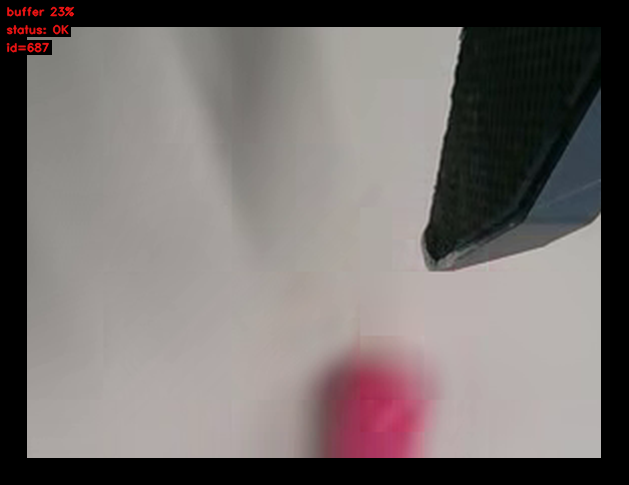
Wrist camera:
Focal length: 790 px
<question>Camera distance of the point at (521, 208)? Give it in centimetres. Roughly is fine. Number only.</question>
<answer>8</answer>
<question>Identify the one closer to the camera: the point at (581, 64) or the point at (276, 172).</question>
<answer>point at (581, 64)</answer>
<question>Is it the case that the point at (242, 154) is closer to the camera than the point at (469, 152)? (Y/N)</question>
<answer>N</answer>
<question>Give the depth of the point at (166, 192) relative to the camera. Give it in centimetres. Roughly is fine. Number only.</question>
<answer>16</answer>
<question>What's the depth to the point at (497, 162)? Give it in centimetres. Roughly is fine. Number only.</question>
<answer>8</answer>
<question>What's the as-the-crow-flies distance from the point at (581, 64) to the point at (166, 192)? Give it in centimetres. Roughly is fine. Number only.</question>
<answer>11</answer>
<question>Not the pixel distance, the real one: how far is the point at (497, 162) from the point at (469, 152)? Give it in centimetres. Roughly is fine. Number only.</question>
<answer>1</answer>
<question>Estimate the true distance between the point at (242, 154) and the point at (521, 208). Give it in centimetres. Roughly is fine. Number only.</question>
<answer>9</answer>
